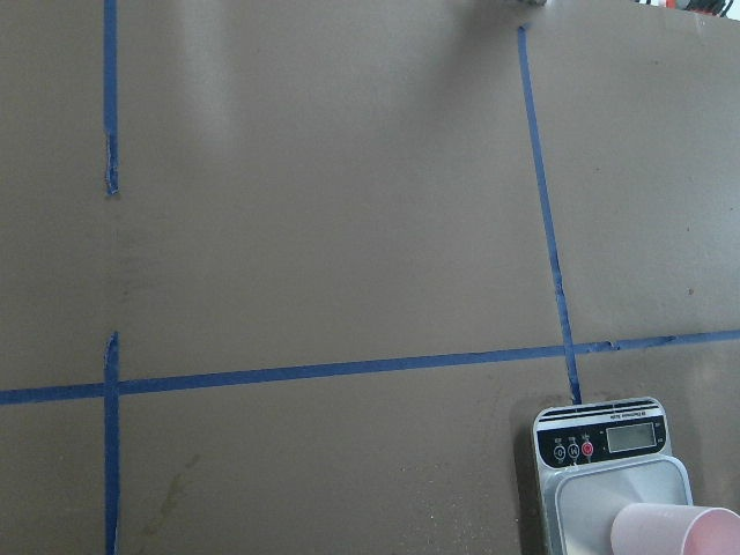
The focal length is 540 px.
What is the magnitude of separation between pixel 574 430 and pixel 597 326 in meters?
0.111

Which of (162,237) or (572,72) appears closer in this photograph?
(162,237)

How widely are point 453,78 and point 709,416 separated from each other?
0.436 meters

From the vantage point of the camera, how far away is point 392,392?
0.456m

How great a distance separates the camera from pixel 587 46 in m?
0.602

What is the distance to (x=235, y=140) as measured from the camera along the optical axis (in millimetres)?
457

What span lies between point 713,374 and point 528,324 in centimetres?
22.9

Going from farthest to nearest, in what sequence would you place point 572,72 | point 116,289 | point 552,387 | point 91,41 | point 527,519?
point 572,72 > point 552,387 > point 527,519 > point 91,41 > point 116,289

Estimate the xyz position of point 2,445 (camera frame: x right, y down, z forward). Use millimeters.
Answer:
(-251, 113, 365)

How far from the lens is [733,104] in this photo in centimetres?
65.9

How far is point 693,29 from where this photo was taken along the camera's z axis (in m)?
0.662

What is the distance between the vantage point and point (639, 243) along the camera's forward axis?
571 millimetres

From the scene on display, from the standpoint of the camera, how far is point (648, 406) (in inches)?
20.12

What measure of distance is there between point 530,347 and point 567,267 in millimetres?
94

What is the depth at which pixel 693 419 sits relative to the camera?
548 mm

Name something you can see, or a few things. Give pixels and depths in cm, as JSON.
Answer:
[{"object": "scale", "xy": [602, 445], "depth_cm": 48.8}]

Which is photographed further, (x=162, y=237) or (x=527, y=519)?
(x=527, y=519)

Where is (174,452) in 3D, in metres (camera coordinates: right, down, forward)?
(-0.145, 0.127, 0.397)
